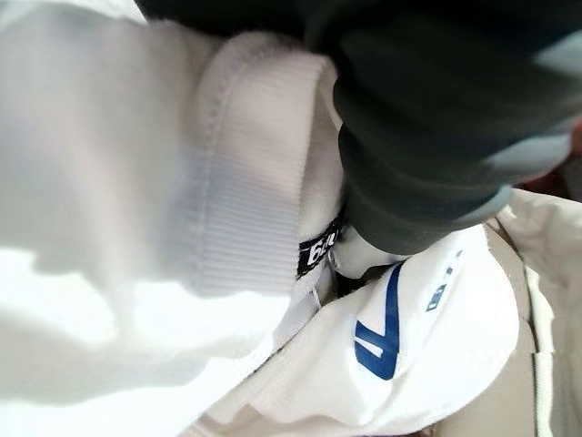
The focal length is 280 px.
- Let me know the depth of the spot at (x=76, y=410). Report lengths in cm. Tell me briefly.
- Roughly 5.9 cm from the viewpoint.
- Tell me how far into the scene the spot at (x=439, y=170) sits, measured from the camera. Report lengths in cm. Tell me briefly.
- 6.5 cm.
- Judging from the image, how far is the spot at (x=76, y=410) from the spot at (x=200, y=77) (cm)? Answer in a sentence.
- The distance is about 7.4 cm.
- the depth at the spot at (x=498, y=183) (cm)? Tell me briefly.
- Roughly 6.7 cm.
